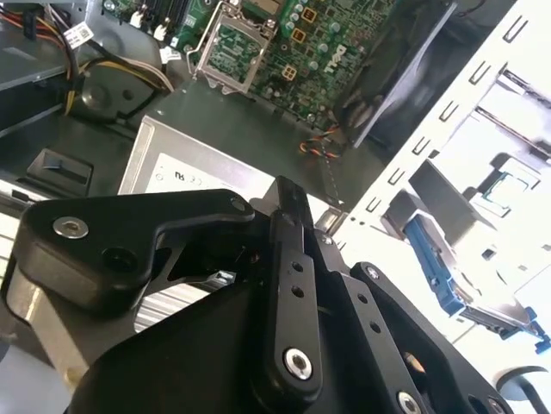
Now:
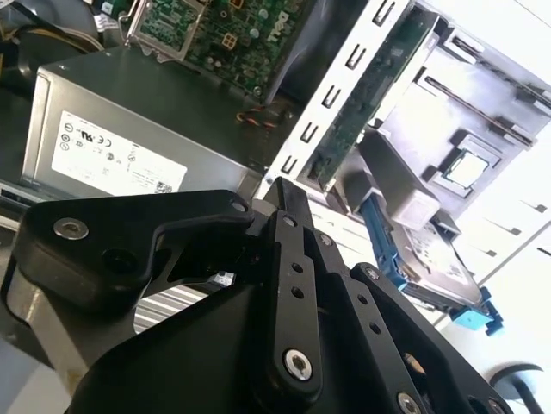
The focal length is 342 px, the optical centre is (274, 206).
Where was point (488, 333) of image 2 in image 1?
[537, 352]
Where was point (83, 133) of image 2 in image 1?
[176, 173]
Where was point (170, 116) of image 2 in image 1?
[254, 155]
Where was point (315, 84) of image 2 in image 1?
[405, 133]
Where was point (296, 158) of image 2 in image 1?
[381, 199]
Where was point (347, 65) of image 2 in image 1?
[440, 118]
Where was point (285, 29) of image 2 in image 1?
[342, 61]
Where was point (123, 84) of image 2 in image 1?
[209, 124]
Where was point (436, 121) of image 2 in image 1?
[480, 145]
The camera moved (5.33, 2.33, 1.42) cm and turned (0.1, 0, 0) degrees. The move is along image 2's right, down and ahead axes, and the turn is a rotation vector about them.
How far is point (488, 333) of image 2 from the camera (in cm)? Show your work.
Match in image 1: (537, 352)
Lens distortion: small
With the camera's turn undone = (537, 352) rotated by (-0.1, 0, 0) degrees = (537, 353)
Parallax in x = 537 − 488 = 49 px
Pixels from centre = 537 − 274 = 263 px
Depth = (focal length × move right − pixels from centre × move ahead) ÷ parallax = (342 × 5.33 − 263 × 1.42) ÷ 49 = (1822.86 − 373.46) ÷ 49 = 1449.4 ÷ 49 = 29.6 cm
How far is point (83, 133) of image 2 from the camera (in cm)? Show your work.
Match in image 1: (176, 173)
Lens distortion: small
With the camera's turn undone = (176, 173) rotated by (-0.1, 0, 0) degrees = (176, 174)
Parallax in x = 176 − 83 = 93 px
Pixels from centre = 176 − 274 = -98 px
Depth = (focal length × move right − pixels from centre × move ahead) ÷ parallax = (342 × 5.33 − (-98) × 1.42) ÷ 93 = (1822.86 − (-139.16)) ÷ 93 = 1962.02 ÷ 93 = 21.1 cm
